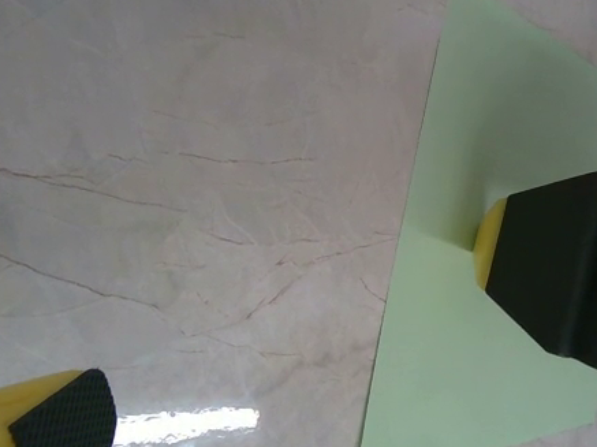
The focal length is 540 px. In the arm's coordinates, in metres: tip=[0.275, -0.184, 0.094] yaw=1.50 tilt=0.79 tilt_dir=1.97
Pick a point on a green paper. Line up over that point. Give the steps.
Green paper: pixel (522, 116)
Where the gripper would land: (186, 296)
Offset right in the picture ≈ 0.156 m
Offset up in the picture ≈ 0.050 m
Picture right, in the arm's axes = (cos(yaw), sin(yaw)) = (cos(1.50), sin(1.50)) = (0.071, 0.997)
Picture up, in the arm's axes = (-sin(yaw), cos(yaw)) = (-0.997, 0.071)
Move = offset right · picture right + offset up · picture up = 0.156 · (0.071, 0.997) + 0.050 · (-0.997, 0.071) = (-0.039, 0.159) m
Goal = tip + move = (0.275, -0.184) + (-0.039, 0.159) = (0.236, -0.025) m
Distance to move = √((-0.039)² + 0.159²) = 0.164 m
Lined up before the move (within 0.02 m)? 0.164 ≥ 0.02, so no
